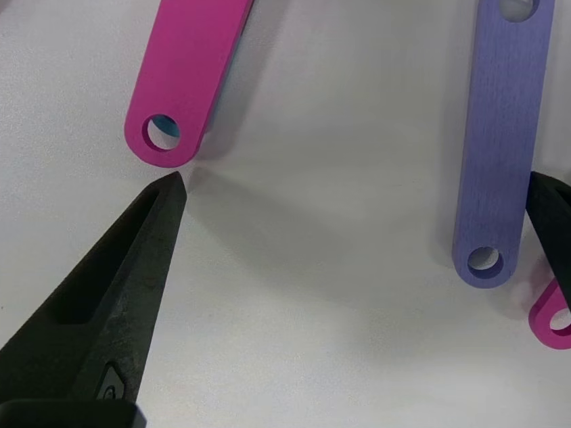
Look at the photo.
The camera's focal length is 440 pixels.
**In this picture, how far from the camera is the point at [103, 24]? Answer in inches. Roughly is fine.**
About 5 in

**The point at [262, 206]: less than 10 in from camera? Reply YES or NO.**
YES

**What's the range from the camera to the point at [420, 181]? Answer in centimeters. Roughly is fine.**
About 13 cm

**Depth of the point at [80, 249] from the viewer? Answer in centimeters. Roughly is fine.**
About 14 cm

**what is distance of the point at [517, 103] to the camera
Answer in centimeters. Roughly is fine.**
About 11 cm

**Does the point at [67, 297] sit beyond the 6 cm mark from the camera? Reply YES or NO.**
YES

